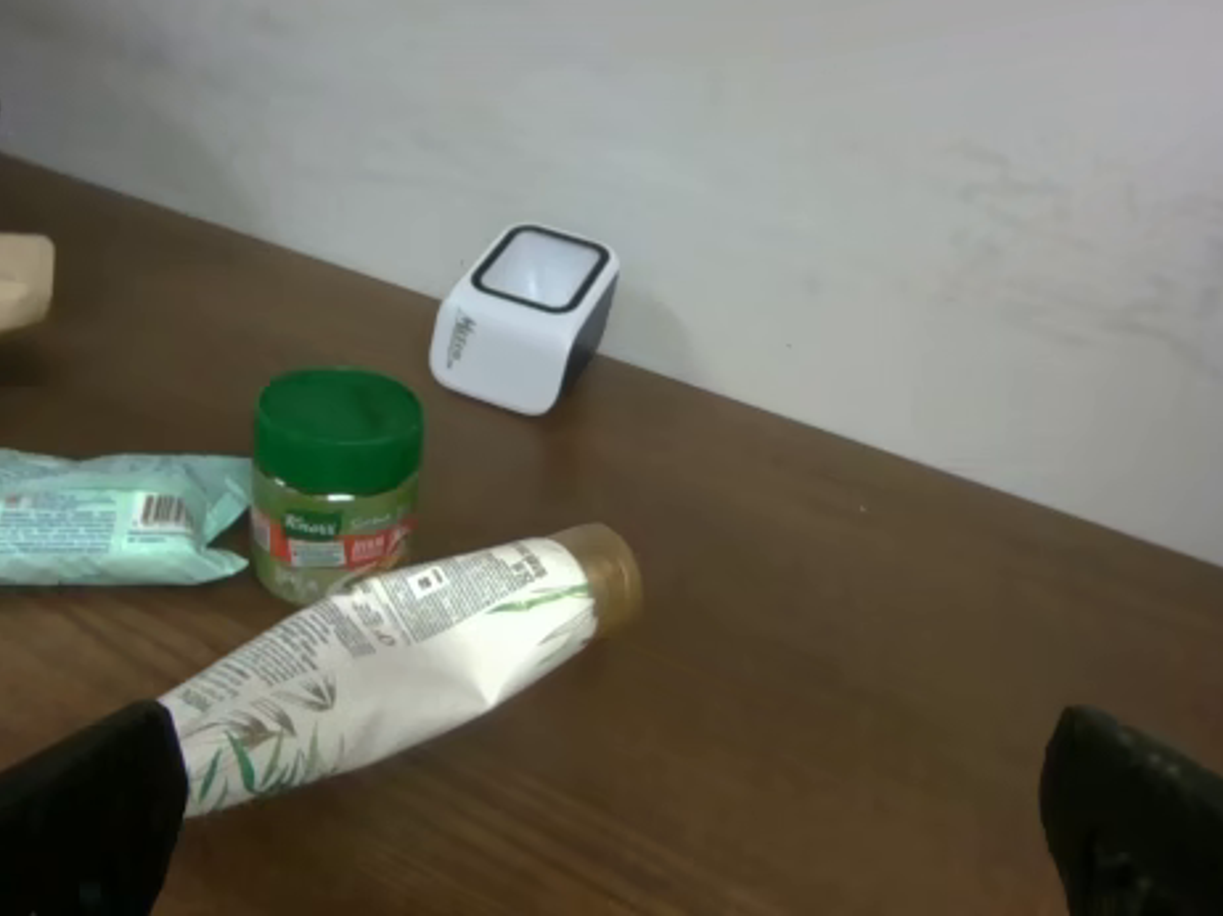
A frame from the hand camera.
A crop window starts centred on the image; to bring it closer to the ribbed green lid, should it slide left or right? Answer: left
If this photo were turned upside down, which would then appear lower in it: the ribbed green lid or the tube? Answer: the ribbed green lid
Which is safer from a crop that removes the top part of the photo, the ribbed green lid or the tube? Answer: the tube
